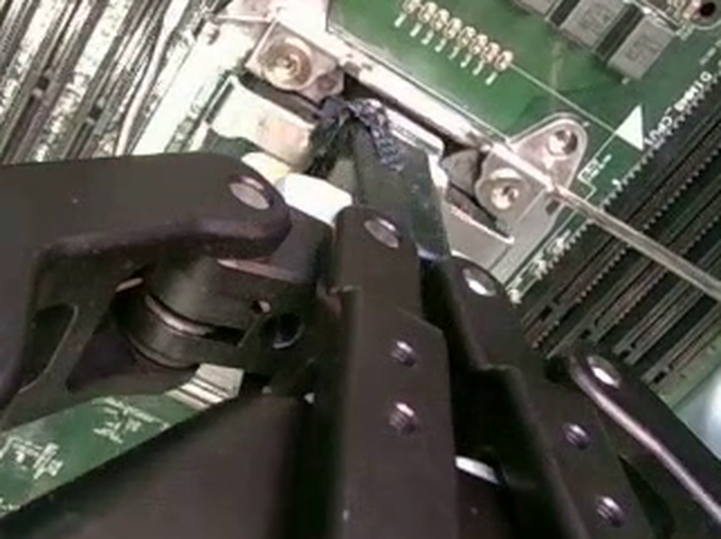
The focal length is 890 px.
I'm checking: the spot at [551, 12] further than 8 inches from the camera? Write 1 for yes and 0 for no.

0

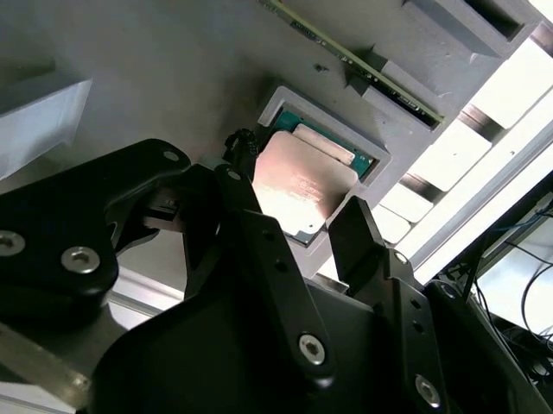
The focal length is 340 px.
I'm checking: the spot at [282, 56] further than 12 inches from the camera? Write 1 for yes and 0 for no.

0

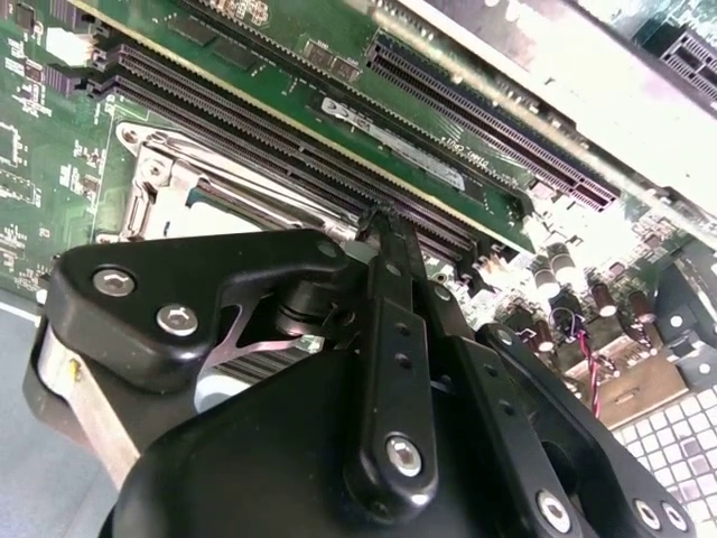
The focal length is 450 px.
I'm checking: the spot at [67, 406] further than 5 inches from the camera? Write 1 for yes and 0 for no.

0

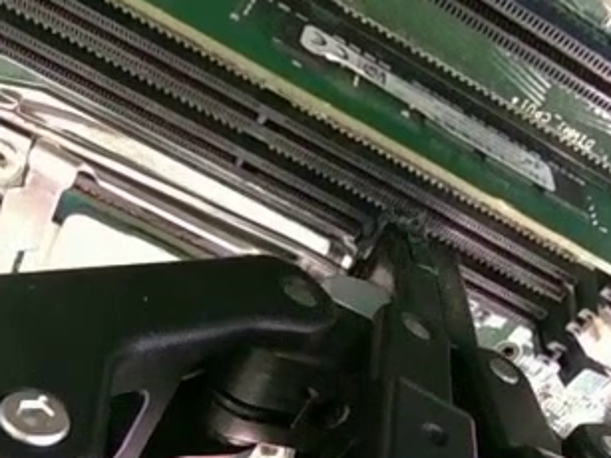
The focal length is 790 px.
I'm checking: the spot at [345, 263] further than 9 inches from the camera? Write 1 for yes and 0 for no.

0

